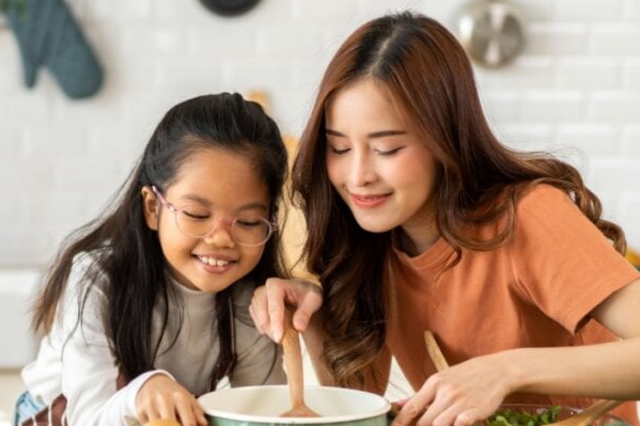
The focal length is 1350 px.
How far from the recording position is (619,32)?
4035 millimetres

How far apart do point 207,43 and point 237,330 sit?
197 cm

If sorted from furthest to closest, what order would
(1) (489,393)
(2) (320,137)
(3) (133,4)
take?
(3) (133,4) > (2) (320,137) > (1) (489,393)

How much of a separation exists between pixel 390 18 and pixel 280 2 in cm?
195

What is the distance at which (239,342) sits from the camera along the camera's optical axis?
6.98ft

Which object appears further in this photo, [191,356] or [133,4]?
[133,4]

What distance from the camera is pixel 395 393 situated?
136 inches

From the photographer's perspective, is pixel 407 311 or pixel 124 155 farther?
pixel 124 155

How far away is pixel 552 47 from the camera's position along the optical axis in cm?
403

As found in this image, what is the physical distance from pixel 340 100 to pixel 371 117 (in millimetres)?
56

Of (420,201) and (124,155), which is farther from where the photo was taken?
(124,155)

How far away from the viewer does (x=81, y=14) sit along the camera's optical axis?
3.93m

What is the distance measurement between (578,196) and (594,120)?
77.5 inches

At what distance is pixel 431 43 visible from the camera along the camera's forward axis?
2006mm

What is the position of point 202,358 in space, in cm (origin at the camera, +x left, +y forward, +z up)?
(18, 210, -23)

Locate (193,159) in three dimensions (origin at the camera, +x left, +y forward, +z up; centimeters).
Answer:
(19, 200, 8)

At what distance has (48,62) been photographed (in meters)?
3.88

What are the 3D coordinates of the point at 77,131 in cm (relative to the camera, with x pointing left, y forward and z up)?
(71, 396, 24)

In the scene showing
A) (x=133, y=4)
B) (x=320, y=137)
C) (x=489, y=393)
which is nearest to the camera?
(x=489, y=393)

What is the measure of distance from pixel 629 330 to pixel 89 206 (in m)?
2.32

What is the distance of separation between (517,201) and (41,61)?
2.17 m

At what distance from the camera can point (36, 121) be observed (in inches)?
155

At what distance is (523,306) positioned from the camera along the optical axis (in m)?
2.14
